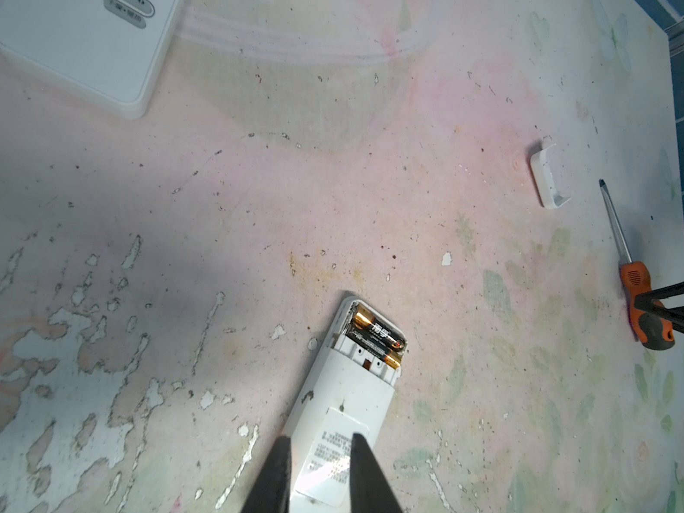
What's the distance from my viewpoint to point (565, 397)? 30.1cm
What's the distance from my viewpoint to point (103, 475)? 11.5cm
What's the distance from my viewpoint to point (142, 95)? 13.3cm
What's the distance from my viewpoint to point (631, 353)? 38.3cm
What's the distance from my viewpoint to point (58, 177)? 12.3cm
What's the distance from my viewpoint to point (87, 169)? 12.9cm
